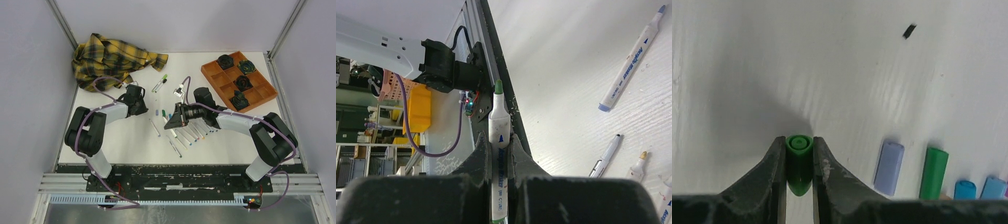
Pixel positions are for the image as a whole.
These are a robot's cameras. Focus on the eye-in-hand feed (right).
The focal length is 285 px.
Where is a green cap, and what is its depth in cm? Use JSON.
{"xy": [799, 168], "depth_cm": 12.9}
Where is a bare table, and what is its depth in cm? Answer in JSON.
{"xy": [713, 41], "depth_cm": 12.8}
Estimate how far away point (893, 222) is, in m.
0.03
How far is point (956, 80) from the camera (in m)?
0.17
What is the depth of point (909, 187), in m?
0.19
